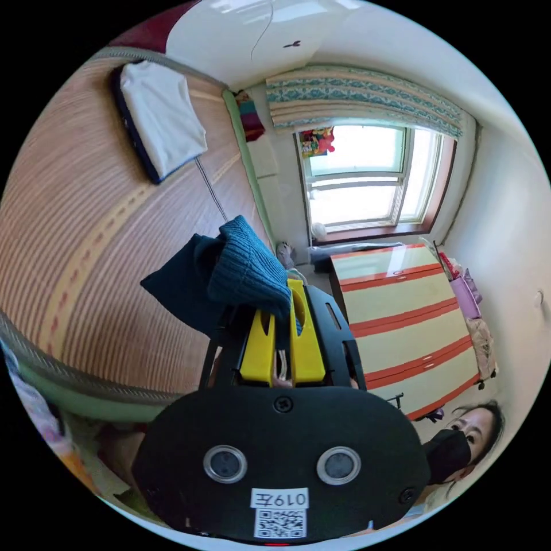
Tell me how far into the scene the surface at (414, 294) sits, measured from the camera.
1.86 m
Depth estimate for the surface at (305, 245), please.
2.90 m
Let me know the depth of the surface at (384, 319).
1.79 m
Check whether the distance from the camera to the surface at (403, 203) exceeds 2 m.
yes
The surface at (403, 203) is how far from the surface at (414, 294)?
1.93 m
I'd like to know the distance between the surface at (384, 319) and the surface at (324, 158).
2.44 m
Say the depth of the surface at (310, 259).
2.79 m
